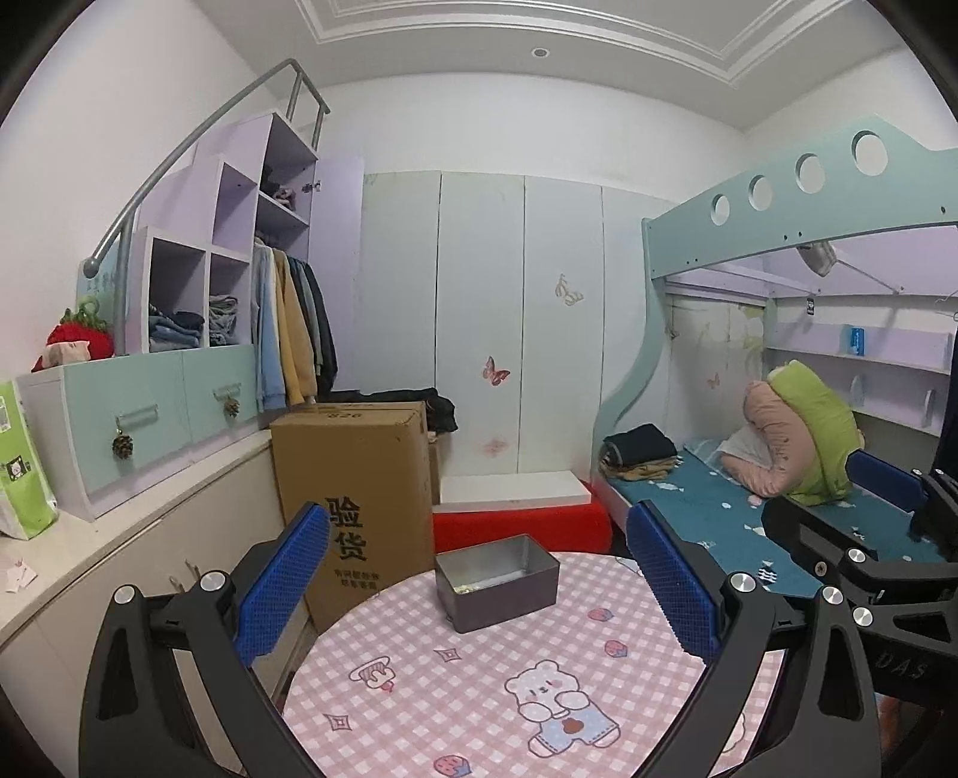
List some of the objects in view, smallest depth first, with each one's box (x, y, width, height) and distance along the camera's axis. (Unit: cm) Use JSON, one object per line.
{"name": "gray metal box", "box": [435, 534, 125, 99], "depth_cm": 48.9}
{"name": "folded dark clothing", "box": [169, 311, 35, 22], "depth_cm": 73.2}
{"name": "brown cardboard box", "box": [271, 403, 163, 229], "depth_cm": 98.7}
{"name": "hanging jacket", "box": [251, 243, 35, 169], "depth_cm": 106.4}
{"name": "pink pillow", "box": [721, 381, 95, 117], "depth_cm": 110.5}
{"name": "black garment", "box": [304, 263, 34, 137], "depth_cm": 147.1}
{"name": "black garment", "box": [328, 388, 129, 45], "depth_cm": 147.1}
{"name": "folded dark clothing", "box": [600, 424, 77, 44], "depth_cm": 156.6}

